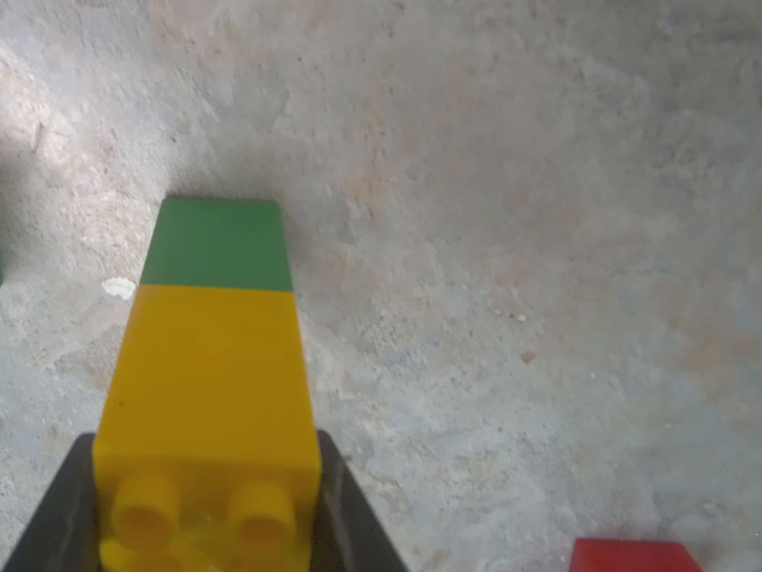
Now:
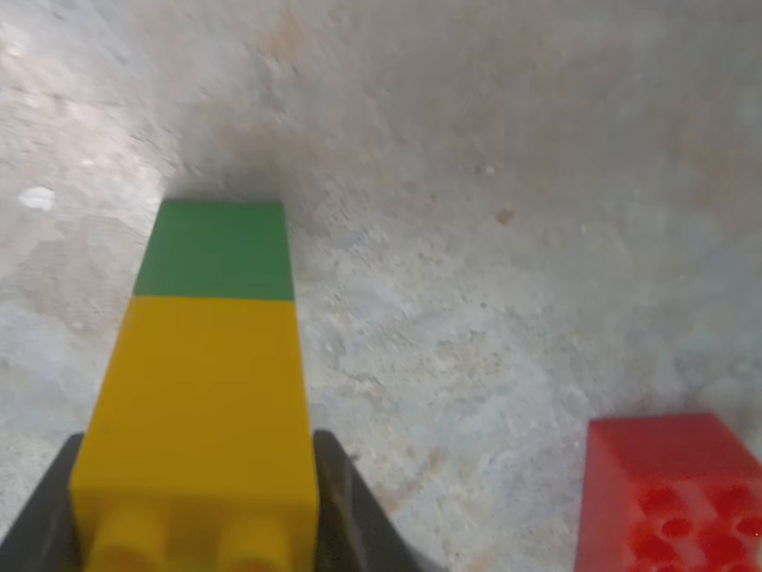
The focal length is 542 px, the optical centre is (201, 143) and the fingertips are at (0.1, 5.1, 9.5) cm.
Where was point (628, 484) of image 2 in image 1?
out of view
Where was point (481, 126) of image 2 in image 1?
[520, 281]
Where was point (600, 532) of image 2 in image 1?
out of view
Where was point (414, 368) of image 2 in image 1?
[432, 477]
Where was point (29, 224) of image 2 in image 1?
[106, 309]
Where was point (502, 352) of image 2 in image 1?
[510, 471]
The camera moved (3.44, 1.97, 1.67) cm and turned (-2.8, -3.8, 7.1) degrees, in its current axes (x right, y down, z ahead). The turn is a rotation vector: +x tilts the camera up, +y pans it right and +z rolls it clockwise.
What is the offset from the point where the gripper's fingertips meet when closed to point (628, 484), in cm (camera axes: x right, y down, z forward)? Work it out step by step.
Match in image 1: out of view, so can't triangulate
Depth ≈ 13.6 cm
Right of the camera ≈ 10.8 cm
Down from the camera ≈ 8.0 cm
Offset = (right, down, depth) - fingertips = (10.8, 8.0, 13.6) - (0.1, 5.1, 9.5) = (10.7, 2.9, 4.1) cm
Is that point where the fingertips would close? no
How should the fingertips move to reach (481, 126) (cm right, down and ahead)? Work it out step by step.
Match in image 1: (520, 281)
Lens distortion: small
With the camera's turn undone = (520, 281) rotated by (2.8, 3.8, -7.1) degrees = (581, 215)
Parallax in x = 581 - 481 = 100 px
Pixels from centre = 581 - 201 = 380 px
Depth = (focal length × move right - pixels from centre × move ahead) / parallax = (542 × 3.44 - 380 × 1.67) / 100 = (1864.48 - 634.6) / 100 = 1229.88 / 100 = 12.3 cm
Right of the camera = (x - centre x) × depth / focal length = (481 - 201) × 12.3 / 542 = 6.4 cm
Down from the camera = (y - centre y) × depth / focal length = (126 - 143) × 12.3 / 542 = -0.4 cm
Offset = (right, down, depth) - fingertips = (6.4, -0.4, 12.3) - (0.1, 5.1, 9.5) = (6.3, -5.5, 2.8) cm
Is that point where the fingertips would close? no
